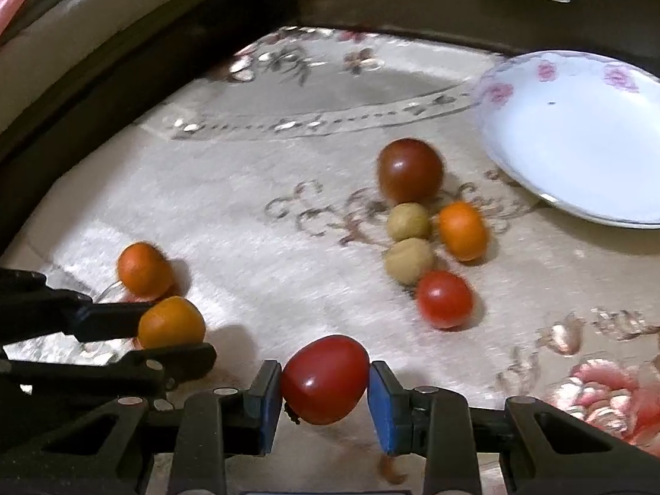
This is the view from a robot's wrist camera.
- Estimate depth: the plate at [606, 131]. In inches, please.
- 10.4 in
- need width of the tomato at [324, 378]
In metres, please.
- 0.026 m
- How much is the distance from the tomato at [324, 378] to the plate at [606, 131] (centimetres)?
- 27.6 cm
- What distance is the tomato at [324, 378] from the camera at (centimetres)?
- 13.1 cm
